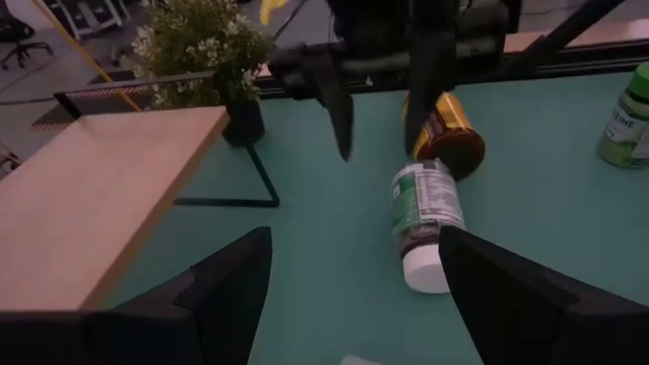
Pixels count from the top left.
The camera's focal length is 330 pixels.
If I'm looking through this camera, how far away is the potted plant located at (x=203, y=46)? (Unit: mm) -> ~364 mm
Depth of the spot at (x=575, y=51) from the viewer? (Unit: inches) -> ~18.7 in
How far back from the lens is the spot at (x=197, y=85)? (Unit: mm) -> ~384 mm
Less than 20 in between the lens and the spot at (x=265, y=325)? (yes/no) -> Yes
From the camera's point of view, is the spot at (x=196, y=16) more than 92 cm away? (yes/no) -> No
